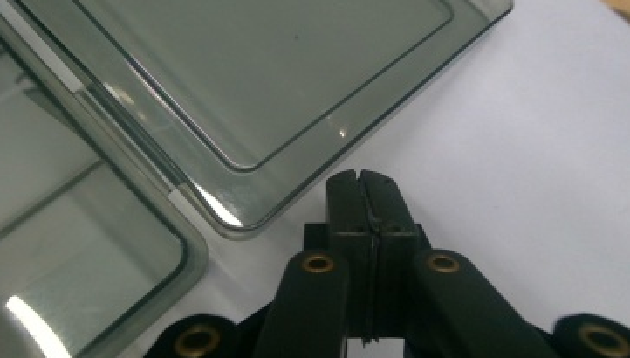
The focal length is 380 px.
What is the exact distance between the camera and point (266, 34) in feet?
0.45

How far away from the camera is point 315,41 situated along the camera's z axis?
138 millimetres

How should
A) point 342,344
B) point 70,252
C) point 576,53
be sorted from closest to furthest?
point 342,344 → point 70,252 → point 576,53

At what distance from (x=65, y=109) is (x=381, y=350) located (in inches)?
4.61

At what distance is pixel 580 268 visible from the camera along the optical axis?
127 millimetres

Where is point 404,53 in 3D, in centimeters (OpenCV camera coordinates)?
(3.3, -4.7, 14.1)

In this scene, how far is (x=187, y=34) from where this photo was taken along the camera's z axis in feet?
0.43

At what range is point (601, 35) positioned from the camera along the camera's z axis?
15.6 centimetres

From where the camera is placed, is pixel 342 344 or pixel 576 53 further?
pixel 576 53

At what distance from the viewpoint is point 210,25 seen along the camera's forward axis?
0.437ft

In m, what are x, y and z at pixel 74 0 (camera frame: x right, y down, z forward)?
(-0.080, -0.059, 0.127)

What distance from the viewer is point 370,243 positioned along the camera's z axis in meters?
0.08

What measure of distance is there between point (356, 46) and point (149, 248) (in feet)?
0.32

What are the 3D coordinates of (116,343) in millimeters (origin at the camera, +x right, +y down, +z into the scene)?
(-54, 44, 104)

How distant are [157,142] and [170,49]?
3.3 cm

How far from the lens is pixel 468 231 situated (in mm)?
126

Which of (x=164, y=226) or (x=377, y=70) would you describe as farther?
(x=377, y=70)

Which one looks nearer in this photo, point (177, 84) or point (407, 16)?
point (177, 84)

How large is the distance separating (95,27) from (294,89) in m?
0.07

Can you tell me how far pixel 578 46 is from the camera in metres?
0.15

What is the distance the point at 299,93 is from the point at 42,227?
0.09 m

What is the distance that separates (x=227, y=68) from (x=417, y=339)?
10.2cm

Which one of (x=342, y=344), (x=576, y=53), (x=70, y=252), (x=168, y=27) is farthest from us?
(x=576, y=53)
